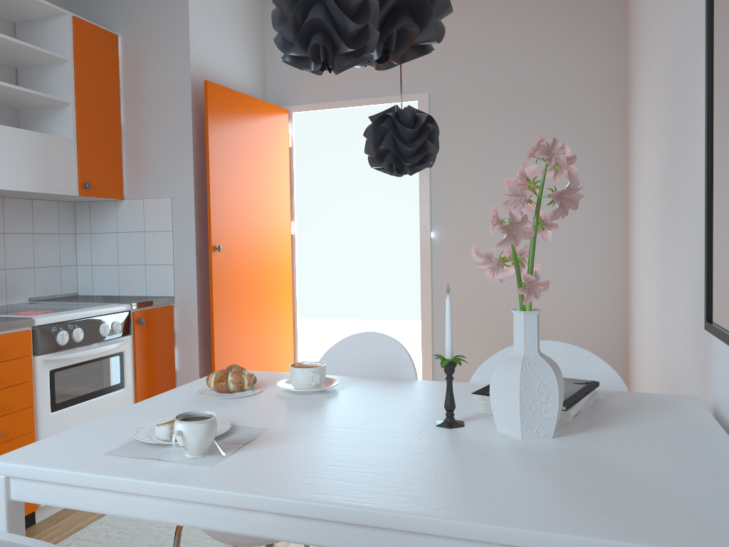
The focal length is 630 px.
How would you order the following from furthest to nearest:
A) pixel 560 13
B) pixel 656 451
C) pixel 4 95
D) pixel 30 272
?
pixel 560 13, pixel 30 272, pixel 4 95, pixel 656 451

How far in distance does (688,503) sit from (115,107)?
3.40 meters

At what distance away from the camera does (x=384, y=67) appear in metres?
1.31

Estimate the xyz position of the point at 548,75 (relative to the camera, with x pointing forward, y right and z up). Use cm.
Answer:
(368, 118, 111)

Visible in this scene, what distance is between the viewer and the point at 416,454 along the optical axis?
1121 mm

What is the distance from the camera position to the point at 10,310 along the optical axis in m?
2.92

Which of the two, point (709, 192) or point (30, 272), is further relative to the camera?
point (30, 272)

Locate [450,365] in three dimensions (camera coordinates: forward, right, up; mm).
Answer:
(1276, 212, -199)

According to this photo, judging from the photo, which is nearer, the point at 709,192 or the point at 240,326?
the point at 709,192

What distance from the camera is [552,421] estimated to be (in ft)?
3.87

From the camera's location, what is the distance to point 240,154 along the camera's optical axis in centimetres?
366

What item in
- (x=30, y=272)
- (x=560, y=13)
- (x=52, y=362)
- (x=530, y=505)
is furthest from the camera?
(x=560, y=13)

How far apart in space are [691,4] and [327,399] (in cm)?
140

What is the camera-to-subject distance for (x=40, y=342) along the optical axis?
2.61 metres

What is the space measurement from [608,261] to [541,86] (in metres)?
1.08

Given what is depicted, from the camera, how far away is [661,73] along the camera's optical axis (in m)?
2.20

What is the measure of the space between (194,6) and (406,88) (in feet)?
4.42

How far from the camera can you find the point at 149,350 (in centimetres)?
330

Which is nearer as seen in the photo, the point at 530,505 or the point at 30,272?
the point at 530,505

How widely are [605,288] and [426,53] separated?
2.74 metres

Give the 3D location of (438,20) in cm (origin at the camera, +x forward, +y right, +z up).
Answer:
(124, 18, 48)

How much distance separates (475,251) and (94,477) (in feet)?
2.56

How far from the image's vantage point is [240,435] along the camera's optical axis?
1247 millimetres
